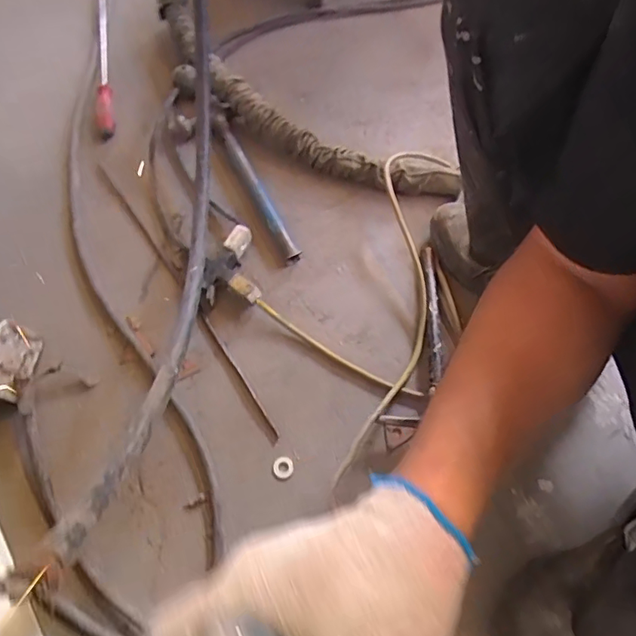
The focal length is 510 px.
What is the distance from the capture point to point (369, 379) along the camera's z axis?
62.4 cm

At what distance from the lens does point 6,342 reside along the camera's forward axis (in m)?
0.57

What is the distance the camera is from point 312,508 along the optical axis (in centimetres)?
56.6

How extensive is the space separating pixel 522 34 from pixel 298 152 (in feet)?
1.63

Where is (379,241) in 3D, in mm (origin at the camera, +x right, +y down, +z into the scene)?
(85, -107, 720)

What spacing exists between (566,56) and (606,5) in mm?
28

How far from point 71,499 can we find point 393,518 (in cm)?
47.2

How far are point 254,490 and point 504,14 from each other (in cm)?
48.9

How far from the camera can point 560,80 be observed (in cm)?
30.9

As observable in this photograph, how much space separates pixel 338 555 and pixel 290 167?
25.63 inches

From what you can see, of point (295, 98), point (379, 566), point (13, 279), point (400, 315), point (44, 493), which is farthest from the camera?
point (295, 98)

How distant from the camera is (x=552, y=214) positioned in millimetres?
331

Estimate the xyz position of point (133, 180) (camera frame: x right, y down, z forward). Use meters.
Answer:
(-0.270, -0.200, 0.745)

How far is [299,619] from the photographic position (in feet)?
0.62

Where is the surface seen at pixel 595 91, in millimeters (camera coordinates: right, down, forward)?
(148, -121, 283)

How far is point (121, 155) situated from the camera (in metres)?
0.80

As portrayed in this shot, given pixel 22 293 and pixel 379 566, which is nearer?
pixel 379 566

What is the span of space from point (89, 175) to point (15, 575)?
2.043ft

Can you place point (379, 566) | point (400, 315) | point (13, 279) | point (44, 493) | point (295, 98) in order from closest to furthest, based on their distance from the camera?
point (379, 566)
point (44, 493)
point (400, 315)
point (13, 279)
point (295, 98)

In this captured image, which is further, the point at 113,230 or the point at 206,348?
the point at 113,230

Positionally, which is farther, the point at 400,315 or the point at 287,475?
the point at 400,315

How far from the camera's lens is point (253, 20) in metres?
1.16

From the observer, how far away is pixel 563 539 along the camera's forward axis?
0.56m
